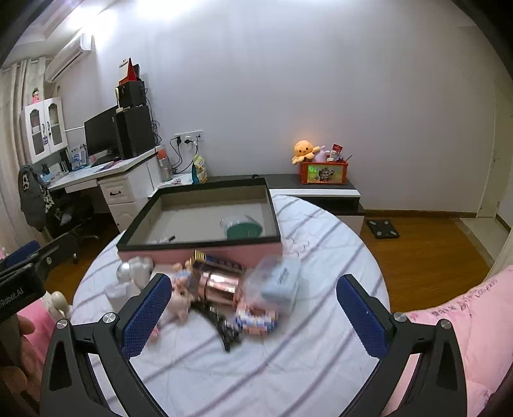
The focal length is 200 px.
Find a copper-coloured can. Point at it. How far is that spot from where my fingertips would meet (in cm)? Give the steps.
Where the fingertips would meet: pixel (254, 275), depth ≈ 12.9 cm
Copper-coloured can: pixel (216, 287), depth ≈ 23.5 cm
Ahead = object depth − fingertip depth = 23.5 − 12.9 = 10.6 cm
Right of the fingertips ≈ -4.6 cm
Down from the fingertips ≈ 4.7 cm
Distance = √(ahead² + right² + down²) = √(10.6² + (-4.6)² + 4.7²) = 12.5 cm
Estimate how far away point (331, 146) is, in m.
1.361
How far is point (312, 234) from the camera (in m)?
0.360
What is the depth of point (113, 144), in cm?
130.5
